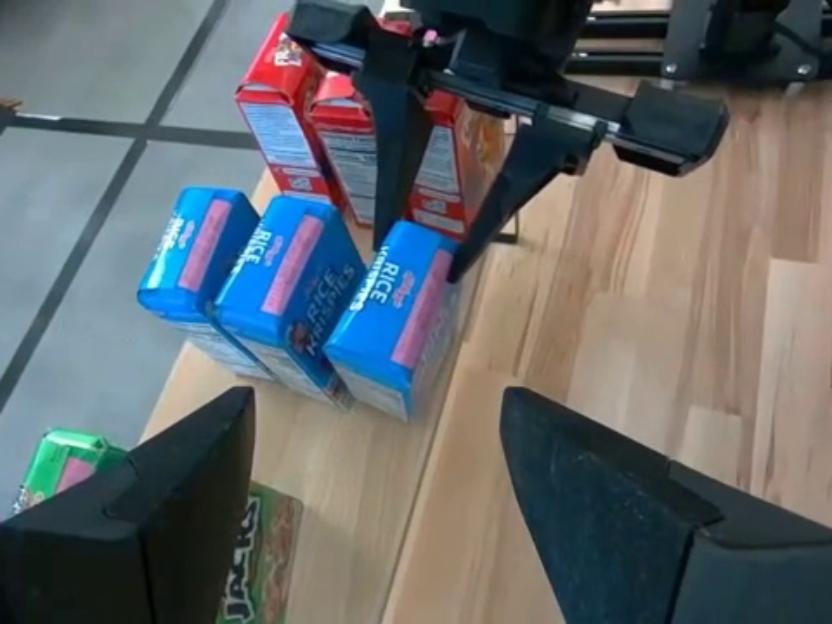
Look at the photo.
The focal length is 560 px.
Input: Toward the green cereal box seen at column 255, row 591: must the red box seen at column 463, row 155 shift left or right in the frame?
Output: Left
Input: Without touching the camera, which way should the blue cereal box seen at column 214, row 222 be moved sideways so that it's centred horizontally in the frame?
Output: Right
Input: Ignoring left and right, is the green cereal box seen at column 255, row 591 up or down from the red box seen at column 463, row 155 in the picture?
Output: Down
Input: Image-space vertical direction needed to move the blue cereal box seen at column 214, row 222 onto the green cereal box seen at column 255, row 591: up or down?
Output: Down
